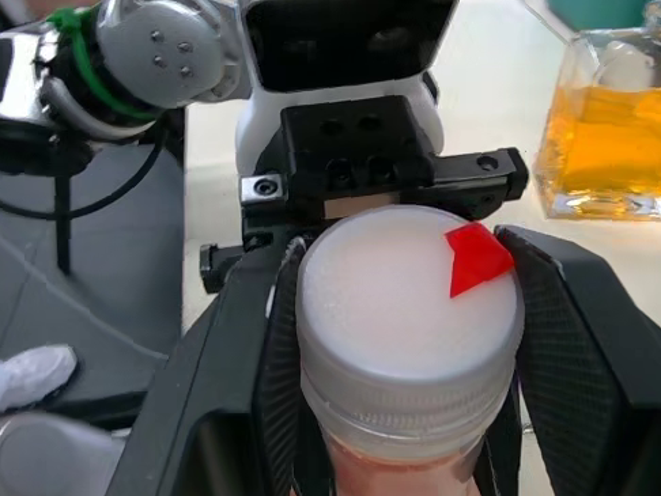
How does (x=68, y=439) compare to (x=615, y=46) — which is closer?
(x=615, y=46)

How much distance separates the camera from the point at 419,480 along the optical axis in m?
0.098

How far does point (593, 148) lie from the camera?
1.082ft

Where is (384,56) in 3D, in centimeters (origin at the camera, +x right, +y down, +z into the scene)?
(1.2, -4.4, 11.9)

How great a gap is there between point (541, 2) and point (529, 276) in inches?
25.09

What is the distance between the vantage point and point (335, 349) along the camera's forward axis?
8.0 cm

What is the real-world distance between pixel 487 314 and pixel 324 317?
25 millimetres

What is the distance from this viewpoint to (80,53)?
0.237m

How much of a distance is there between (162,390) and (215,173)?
346 mm

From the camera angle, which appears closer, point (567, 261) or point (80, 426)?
point (567, 261)

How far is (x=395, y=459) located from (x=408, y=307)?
0.029m

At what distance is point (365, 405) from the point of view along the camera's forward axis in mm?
84

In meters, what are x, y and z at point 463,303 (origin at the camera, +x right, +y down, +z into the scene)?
(0.021, 0.009, 0.083)

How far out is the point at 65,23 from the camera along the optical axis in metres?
0.238

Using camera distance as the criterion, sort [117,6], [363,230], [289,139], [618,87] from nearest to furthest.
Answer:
[363,230] → [289,139] → [117,6] → [618,87]

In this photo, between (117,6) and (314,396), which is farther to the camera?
(117,6)

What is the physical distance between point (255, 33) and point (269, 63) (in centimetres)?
1.3

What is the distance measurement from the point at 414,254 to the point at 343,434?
33 mm

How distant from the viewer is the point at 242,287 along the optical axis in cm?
7.9

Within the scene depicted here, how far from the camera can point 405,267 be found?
0.291 feet

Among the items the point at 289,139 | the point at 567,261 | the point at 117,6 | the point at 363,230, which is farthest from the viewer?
the point at 117,6

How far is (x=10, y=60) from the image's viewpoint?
0.857 feet

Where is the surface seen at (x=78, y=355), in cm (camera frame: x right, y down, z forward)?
(-49.7, 21.0, 108.3)
